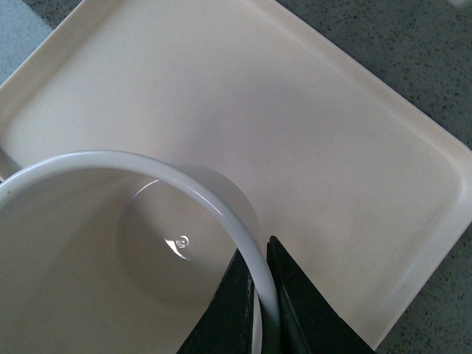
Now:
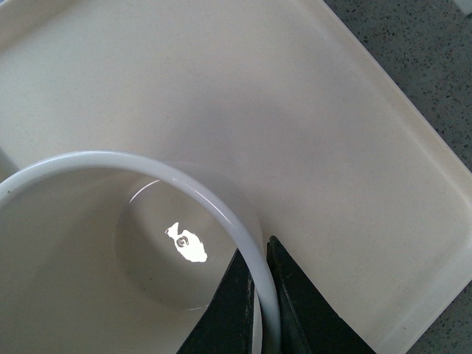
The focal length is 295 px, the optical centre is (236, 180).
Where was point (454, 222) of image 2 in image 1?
[442, 181]
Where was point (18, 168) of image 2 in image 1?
hidden
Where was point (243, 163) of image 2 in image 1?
[232, 159]
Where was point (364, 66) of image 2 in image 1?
[330, 52]
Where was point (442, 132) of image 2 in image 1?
[417, 98]
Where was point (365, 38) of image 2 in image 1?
[328, 27]
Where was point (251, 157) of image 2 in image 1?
[239, 153]
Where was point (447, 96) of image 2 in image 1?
[417, 64]
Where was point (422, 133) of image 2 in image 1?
[395, 103]
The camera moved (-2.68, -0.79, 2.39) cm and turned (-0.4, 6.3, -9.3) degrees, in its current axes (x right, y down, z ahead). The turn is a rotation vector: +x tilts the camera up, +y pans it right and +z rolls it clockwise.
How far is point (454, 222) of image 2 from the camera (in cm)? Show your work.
Match in image 1: (442, 181)
Lens distortion: small
Without the rotation = (442, 181) rotated by (0.4, -6.3, 9.3) degrees = (395, 208)
Parallax in x = 395 − 454 = -59 px
Pixels from centre = 395 − 236 = 159 px
Depth = (focal length × move right − pixels from centre × move ahead) / parallax = (295 × (-2.68) − 159 × 2.39) / (-59) = (-790.6 − 380.01) / (-59) = -1170.61 / (-59) = 19.8 cm
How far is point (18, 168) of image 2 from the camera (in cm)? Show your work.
Match in image 1: hidden, so can't triangulate
Depth ≈ 16.5 cm
